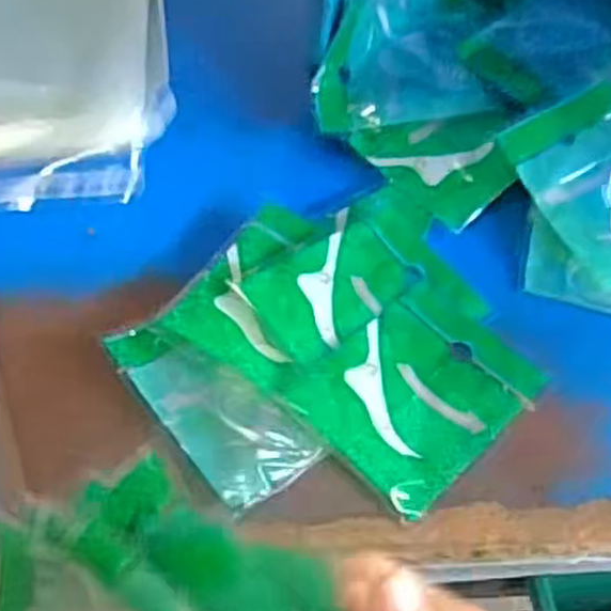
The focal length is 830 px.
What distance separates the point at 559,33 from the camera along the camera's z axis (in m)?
0.642

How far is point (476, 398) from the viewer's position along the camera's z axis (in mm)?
491

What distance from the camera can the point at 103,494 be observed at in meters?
0.336

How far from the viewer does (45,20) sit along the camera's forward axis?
0.983 metres

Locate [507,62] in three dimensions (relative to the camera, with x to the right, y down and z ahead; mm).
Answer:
(147, -177, 621)

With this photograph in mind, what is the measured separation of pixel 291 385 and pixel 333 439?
0.041 meters

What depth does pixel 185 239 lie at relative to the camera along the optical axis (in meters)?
0.561

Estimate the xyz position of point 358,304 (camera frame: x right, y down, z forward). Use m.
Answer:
(0.033, 0.000, 0.520)

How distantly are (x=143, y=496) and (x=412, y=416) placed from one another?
194 mm

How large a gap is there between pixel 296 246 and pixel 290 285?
1.25 inches

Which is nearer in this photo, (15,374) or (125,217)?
(15,374)

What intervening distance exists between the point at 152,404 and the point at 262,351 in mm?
71

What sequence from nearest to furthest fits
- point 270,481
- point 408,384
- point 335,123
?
point 270,481 < point 408,384 < point 335,123

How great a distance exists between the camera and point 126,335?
1.589 ft

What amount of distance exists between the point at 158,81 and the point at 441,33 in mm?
214

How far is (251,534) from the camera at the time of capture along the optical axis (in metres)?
0.427

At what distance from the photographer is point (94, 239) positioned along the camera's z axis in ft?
1.789

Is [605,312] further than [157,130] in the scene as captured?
No

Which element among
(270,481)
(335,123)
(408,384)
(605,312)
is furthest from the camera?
(335,123)

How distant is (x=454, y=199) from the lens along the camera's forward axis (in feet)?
1.908

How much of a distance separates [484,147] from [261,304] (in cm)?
20.7

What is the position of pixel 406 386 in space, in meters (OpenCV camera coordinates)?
(0.059, 0.048, 0.493)

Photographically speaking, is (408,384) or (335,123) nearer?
(408,384)
